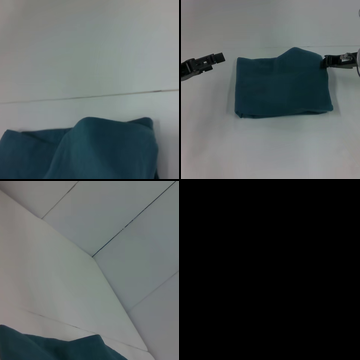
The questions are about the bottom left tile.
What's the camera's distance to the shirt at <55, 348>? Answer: 430 millimeters
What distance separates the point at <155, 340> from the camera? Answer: 911 millimeters
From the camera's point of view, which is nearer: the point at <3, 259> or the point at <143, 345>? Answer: the point at <3, 259>
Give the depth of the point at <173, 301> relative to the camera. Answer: 923 millimeters
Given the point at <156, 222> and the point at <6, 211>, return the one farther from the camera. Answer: the point at <156, 222>
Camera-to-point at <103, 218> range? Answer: 1094 millimeters
